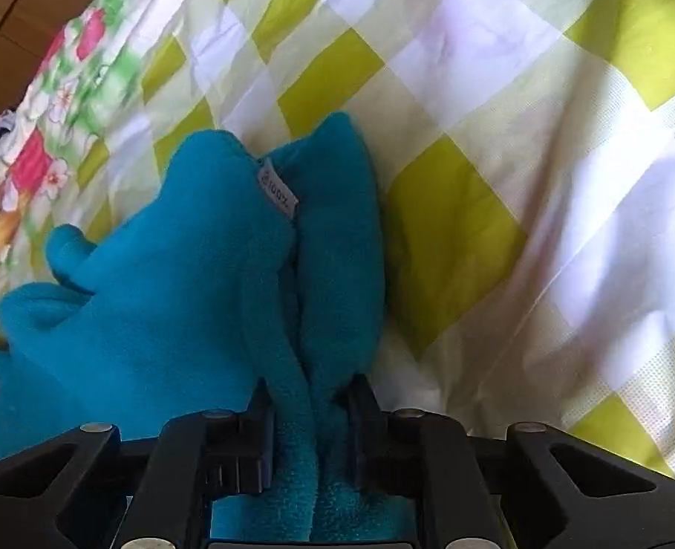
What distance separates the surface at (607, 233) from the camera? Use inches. 4.9 inches
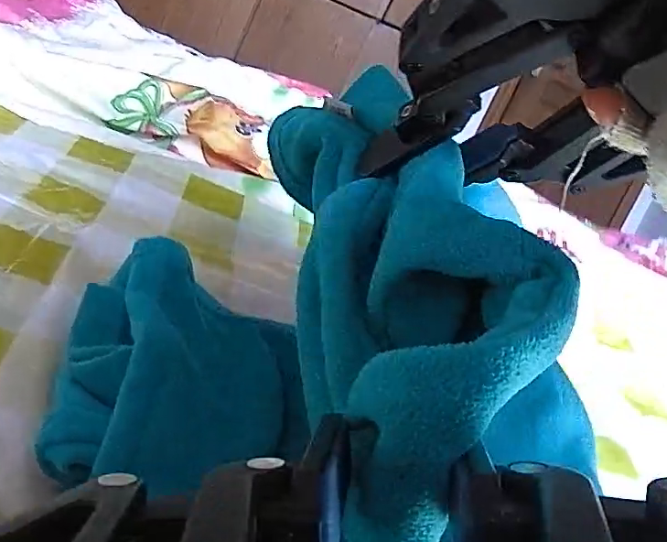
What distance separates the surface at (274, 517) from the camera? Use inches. 3.8 inches
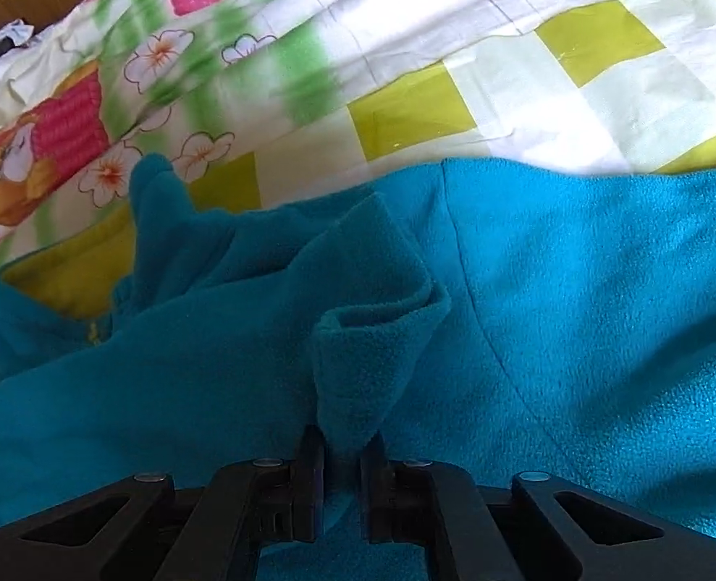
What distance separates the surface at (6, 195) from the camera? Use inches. 15.0 inches
